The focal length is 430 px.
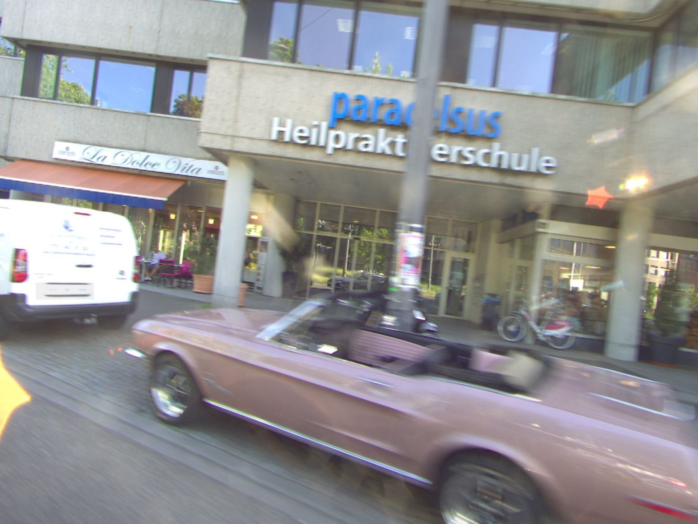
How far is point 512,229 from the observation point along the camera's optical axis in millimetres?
12511

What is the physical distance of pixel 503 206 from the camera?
11.8 m

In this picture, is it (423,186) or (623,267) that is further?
(623,267)

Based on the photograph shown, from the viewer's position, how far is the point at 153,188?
14384mm

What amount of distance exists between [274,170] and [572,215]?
25.0 ft

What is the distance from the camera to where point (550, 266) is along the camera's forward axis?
47.0 feet

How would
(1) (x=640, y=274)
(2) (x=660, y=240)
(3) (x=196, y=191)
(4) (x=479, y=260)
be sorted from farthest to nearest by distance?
(3) (x=196, y=191)
(4) (x=479, y=260)
(2) (x=660, y=240)
(1) (x=640, y=274)

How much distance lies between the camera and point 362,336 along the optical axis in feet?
14.9

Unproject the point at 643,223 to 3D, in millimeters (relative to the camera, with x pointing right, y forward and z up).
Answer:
(6762, 9638, 839)

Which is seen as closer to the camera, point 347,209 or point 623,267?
point 623,267

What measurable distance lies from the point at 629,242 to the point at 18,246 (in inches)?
450

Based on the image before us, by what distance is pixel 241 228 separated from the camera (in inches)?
410

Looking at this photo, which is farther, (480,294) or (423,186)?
(480,294)

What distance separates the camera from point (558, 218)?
34.6ft

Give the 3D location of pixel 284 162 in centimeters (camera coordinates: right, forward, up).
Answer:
(-152, 1034, 225)

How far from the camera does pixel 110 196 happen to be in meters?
13.8

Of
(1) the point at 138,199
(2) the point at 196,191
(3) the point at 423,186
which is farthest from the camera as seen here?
(2) the point at 196,191

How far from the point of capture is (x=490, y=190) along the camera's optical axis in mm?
10177

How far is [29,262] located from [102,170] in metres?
10.9

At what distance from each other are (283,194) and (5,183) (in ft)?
28.3

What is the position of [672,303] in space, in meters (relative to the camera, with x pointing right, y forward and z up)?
(7.43, 9.57, -0.92)

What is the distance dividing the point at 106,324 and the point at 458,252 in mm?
11468

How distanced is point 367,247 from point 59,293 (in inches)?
754
